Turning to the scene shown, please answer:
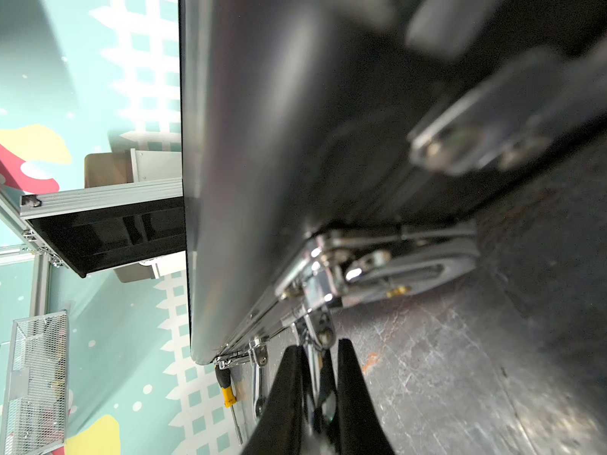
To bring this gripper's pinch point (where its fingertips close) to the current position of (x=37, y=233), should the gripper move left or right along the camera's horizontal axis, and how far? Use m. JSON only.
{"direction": "left", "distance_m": 0.353}

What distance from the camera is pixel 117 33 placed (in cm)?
46.0

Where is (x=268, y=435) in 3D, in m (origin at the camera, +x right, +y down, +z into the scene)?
(-0.008, 0.047, 0.064)

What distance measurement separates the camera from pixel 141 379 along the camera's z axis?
0.72 meters

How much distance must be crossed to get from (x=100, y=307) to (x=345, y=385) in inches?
37.19

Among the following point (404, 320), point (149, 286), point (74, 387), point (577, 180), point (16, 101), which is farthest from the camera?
point (149, 286)

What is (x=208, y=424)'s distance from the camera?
0.72 m

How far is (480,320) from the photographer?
9.0 centimetres

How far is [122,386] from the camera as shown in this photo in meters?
0.70

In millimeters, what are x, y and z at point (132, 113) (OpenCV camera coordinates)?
(-382, -239, 580)

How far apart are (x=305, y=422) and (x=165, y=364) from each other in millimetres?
837

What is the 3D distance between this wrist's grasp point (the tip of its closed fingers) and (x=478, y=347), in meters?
0.06

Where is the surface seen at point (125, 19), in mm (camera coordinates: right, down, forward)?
(-310, -339, 447)

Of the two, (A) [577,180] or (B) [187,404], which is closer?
(A) [577,180]

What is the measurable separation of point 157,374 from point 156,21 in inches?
31.15

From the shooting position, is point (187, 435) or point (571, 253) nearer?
point (571, 253)

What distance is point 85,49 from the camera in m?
0.46

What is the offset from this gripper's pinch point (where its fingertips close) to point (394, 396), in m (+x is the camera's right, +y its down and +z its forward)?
(0.044, 0.036, 0.039)

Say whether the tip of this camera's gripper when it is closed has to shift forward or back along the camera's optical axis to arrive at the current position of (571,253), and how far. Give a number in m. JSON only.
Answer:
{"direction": "back", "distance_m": 0.030}

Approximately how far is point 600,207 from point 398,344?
0.09 meters

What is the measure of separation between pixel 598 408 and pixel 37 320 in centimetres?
85.9

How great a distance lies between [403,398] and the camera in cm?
13.0

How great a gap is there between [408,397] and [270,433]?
0.304ft

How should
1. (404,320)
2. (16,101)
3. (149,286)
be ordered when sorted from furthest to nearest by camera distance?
(149,286) → (16,101) → (404,320)

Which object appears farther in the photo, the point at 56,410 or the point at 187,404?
the point at 187,404

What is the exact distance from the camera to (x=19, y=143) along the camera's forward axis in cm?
55.2

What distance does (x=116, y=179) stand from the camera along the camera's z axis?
555 millimetres
